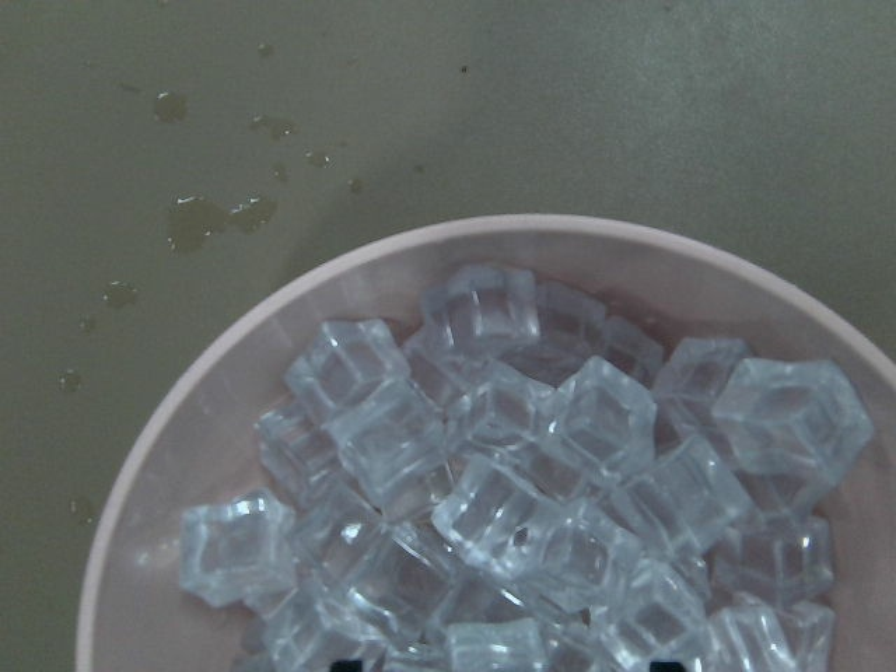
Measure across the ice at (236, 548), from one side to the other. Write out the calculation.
Physical size ≈ 2.5 cm
Opposite edges: (226, 504), (248, 596)
Size in pixels = √((248 - 226)² + (596 - 504)²) = 95 px
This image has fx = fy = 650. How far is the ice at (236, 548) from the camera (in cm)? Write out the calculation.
Depth = focal length · physical size / size in pixels = 650 · 2.5 / 95 = 17.1 cm
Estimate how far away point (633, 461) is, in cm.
16.8
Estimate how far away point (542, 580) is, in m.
0.169
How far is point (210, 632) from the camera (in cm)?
17.9
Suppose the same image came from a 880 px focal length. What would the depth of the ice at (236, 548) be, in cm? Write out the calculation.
Depth = focal length · physical size / size in pixels = 880 · 2.5 / 95 = 23.2 cm
